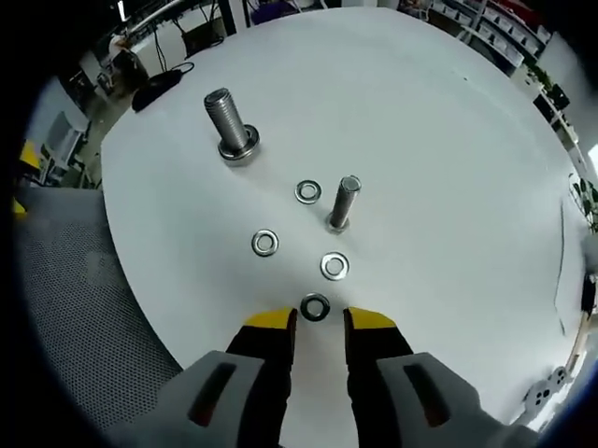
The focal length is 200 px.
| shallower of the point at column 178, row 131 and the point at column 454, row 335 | The point at column 454, row 335 |
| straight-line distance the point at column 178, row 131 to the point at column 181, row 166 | 62 mm |
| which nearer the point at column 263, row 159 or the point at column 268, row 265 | The point at column 268, row 265 |
